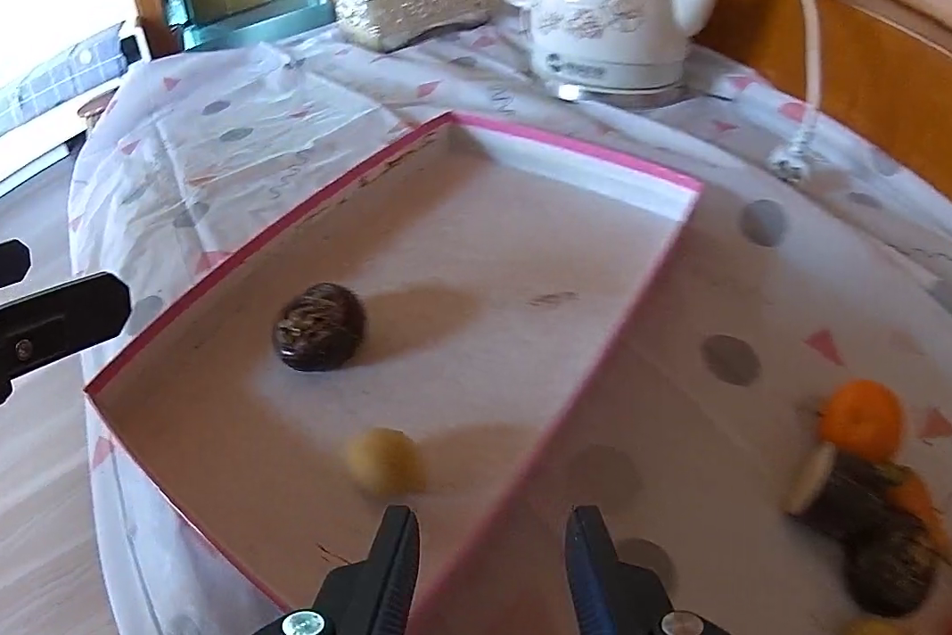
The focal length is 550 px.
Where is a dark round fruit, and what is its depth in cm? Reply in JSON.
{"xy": [322, 325], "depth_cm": 23.4}
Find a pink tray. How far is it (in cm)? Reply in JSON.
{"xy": [500, 252], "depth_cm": 29.6}
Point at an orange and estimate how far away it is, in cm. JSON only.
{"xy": [861, 418], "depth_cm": 19.6}
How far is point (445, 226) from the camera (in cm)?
31.3
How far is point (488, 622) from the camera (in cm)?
17.8
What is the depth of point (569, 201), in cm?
32.8
